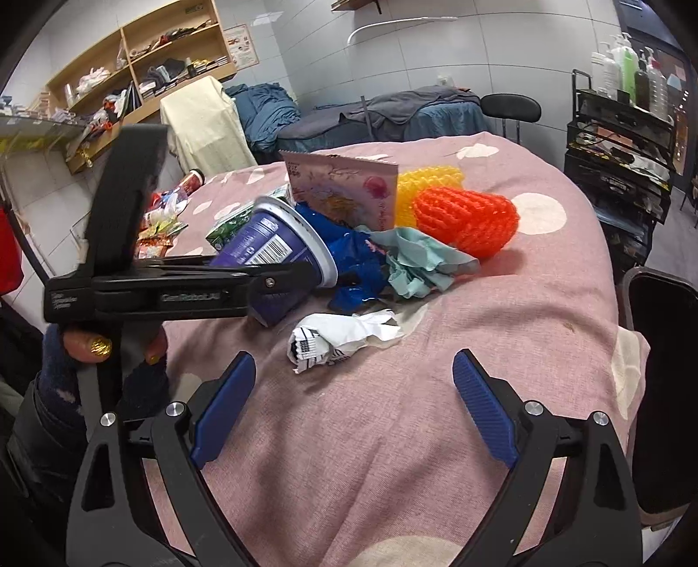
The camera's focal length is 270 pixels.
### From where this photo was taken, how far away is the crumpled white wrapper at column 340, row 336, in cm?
Measured from the camera, the crumpled white wrapper at column 340, row 336 is 14.2 cm away.

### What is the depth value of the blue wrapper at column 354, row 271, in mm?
In camera coordinates, the blue wrapper at column 354, row 271 has a depth of 188 mm.

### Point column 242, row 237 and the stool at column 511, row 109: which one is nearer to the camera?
In this photo, of point column 242, row 237 and the stool at column 511, row 109, the one closer to the camera is point column 242, row 237.

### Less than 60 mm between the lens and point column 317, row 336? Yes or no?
no

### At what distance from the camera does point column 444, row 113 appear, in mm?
Point column 444, row 113 has a depth from the camera of 871 mm.

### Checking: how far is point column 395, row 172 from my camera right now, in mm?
The camera sees point column 395, row 172 at a depth of 170 mm.

